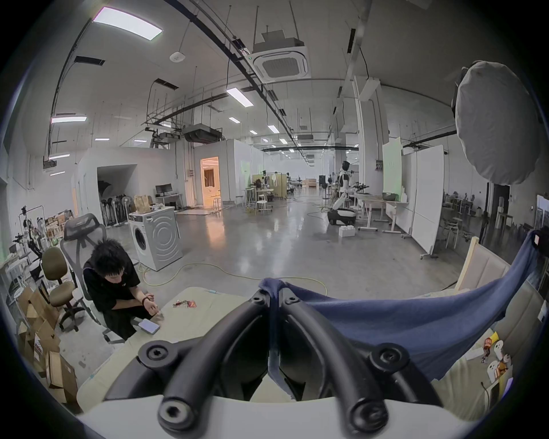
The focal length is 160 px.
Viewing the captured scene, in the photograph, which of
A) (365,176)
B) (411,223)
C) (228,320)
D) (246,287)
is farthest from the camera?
(365,176)

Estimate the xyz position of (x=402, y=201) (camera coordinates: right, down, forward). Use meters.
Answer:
(2.714, -0.398, 2.728)

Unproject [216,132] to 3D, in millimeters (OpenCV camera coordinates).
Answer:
(-2438, -3718, 5946)

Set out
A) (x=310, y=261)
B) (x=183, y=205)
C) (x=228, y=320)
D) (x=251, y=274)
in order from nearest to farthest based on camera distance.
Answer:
(x=228, y=320) → (x=251, y=274) → (x=310, y=261) → (x=183, y=205)

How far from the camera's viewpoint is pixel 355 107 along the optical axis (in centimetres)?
478.1

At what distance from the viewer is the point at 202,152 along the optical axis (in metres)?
6.472

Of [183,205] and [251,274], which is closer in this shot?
[251,274]

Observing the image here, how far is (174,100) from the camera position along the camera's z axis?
155.04 inches

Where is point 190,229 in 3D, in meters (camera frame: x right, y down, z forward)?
(-2.174, 0.226, 3.877)

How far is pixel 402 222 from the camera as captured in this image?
9.859 feet

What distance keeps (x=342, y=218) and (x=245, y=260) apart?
2.405m

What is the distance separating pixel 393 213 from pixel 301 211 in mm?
2830

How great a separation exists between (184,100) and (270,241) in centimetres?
558.4

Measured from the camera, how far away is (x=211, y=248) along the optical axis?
8.863 feet

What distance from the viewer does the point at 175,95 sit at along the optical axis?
373.7 cm

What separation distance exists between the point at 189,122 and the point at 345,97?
619.6 centimetres

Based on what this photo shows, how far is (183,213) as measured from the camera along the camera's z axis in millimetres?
5894

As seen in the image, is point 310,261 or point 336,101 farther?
point 336,101

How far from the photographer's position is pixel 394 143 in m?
2.729

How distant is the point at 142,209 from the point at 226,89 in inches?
125.04

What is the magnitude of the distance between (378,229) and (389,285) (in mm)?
2208

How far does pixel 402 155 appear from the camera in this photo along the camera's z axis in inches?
110.29

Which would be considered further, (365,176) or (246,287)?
(365,176)
